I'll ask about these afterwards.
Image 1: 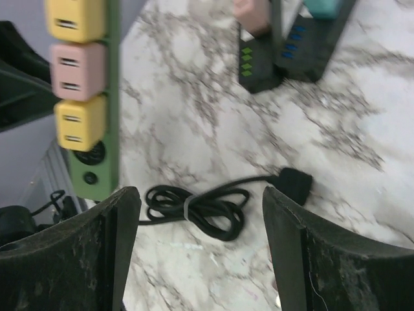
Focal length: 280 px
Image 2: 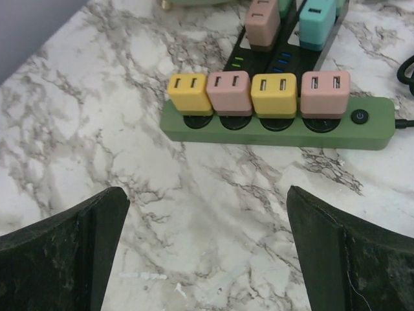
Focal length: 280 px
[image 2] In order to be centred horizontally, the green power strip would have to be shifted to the left.
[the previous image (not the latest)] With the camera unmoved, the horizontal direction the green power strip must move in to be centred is right.
